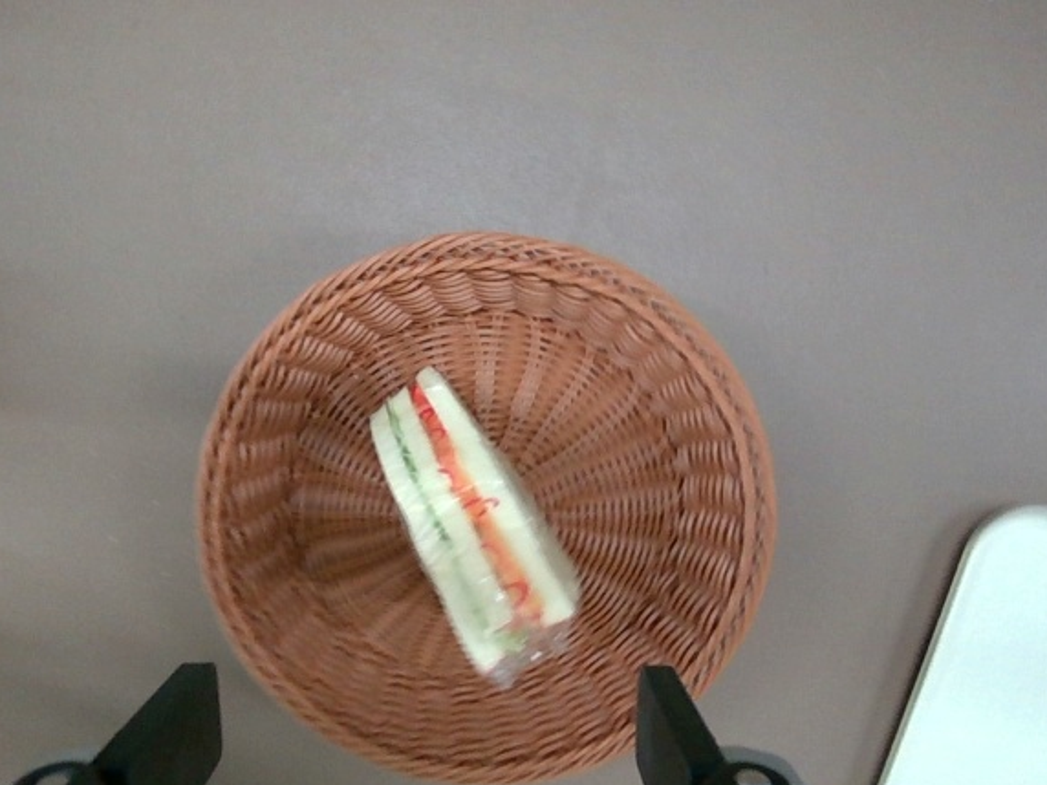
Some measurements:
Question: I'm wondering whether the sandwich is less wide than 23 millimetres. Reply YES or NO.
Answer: NO

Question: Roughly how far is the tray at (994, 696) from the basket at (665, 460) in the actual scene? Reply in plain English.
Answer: The distance of the tray from the basket is about 264 millimetres.

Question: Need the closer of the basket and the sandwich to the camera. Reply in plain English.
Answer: Looking at the basket and the sandwich, the camera sits closer to the sandwich.

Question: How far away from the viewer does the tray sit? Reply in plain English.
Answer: The distance from the camera to the tray is 436 millimetres.

